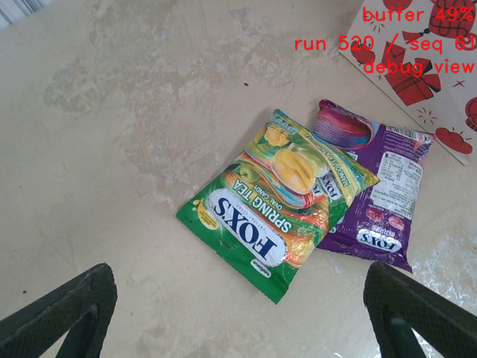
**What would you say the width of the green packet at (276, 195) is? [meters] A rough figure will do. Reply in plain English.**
Edge to edge, the green packet at (276, 195) spans 0.16 metres.

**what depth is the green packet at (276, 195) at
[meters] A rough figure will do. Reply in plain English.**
The z-distance from the camera to the green packet at (276, 195) is 0.28 metres.

